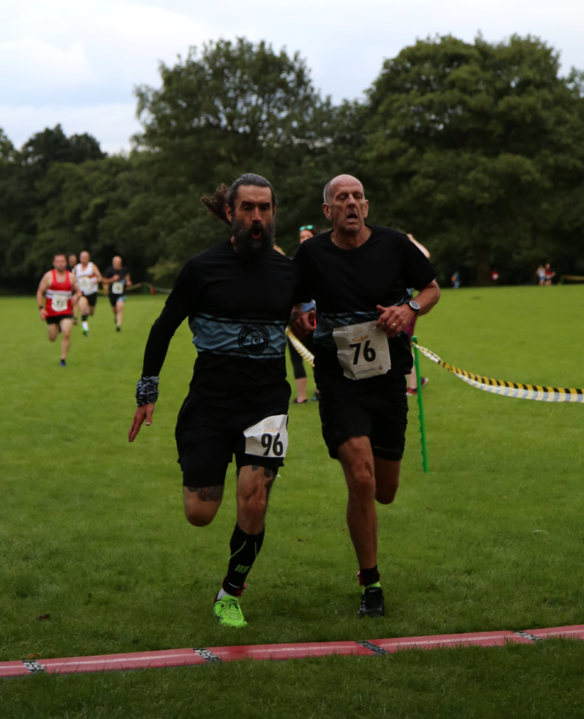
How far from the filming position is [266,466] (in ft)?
15.6

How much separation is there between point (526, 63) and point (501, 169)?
7734 millimetres

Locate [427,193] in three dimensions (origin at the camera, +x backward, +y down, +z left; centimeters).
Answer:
(-5266, -988, -804)

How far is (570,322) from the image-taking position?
939 inches

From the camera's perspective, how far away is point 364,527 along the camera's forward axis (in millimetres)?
5082

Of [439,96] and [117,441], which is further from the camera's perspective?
[439,96]

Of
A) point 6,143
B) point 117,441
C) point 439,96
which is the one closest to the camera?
point 117,441

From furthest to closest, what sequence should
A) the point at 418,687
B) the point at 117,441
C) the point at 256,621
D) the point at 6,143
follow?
1. the point at 6,143
2. the point at 117,441
3. the point at 256,621
4. the point at 418,687

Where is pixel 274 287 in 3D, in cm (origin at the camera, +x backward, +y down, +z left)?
(-480, -39, 9)

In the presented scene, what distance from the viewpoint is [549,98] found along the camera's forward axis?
5150cm

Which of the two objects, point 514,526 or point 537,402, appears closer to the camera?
point 514,526

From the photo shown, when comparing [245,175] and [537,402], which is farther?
[537,402]

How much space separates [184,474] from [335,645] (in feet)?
3.93

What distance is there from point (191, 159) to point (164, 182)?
2.66 metres

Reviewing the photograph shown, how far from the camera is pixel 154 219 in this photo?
58.0m

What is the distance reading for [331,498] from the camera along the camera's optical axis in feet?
25.5

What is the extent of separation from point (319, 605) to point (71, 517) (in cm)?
288

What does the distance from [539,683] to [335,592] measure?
5.68 feet

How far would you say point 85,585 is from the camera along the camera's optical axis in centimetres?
554

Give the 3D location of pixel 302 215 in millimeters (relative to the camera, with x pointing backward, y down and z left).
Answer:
(-56062, -9137, -689)

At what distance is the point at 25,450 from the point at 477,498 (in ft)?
17.0

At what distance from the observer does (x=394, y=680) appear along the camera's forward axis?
3898 mm

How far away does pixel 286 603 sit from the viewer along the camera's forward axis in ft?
16.9
